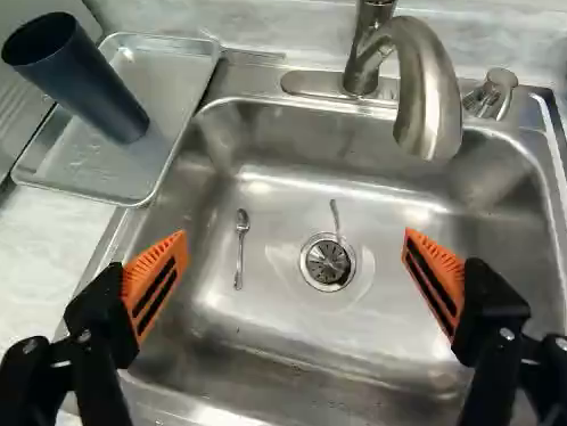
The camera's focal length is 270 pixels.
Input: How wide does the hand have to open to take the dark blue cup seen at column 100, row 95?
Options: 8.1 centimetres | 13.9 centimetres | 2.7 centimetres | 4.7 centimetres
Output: 8.1 centimetres
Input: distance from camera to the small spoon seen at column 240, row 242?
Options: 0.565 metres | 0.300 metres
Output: 0.565 metres
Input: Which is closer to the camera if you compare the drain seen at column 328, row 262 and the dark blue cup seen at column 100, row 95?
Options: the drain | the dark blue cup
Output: the dark blue cup
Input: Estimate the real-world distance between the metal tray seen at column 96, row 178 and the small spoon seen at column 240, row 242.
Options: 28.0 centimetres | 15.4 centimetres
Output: 28.0 centimetres
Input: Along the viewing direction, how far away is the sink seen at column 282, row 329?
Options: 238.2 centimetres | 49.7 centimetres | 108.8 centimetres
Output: 49.7 centimetres
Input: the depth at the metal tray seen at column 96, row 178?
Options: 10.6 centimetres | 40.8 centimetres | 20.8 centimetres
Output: 40.8 centimetres
